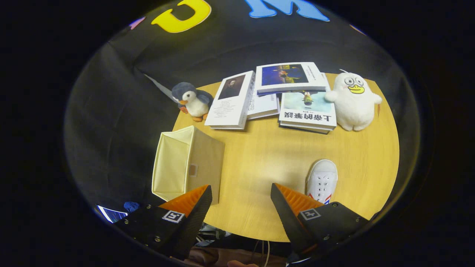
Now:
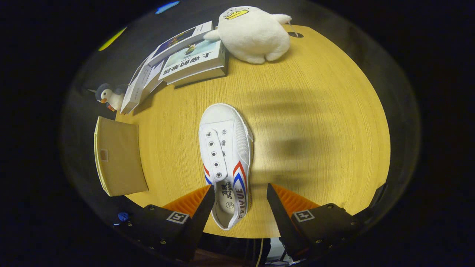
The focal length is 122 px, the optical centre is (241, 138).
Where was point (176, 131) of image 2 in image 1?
[279, 166]
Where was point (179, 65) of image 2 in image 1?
[302, 115]
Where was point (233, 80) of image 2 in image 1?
[331, 140]
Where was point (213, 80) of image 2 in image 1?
[317, 134]
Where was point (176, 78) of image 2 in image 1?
[294, 124]
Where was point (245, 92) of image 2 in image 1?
[337, 152]
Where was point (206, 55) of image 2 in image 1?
[327, 117]
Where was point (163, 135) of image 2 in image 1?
[262, 165]
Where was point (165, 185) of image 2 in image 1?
[247, 205]
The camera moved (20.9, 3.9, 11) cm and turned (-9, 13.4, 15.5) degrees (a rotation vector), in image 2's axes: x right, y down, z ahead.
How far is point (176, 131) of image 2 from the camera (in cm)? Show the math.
In image 1: (279, 166)
Lens distortion: too large to triangulate
Estimated depth ≈ 27.3 cm
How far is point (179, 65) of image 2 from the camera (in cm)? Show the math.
In image 1: (302, 115)
Lens distortion: too large to triangulate
Estimated depth ≈ 20.6 cm
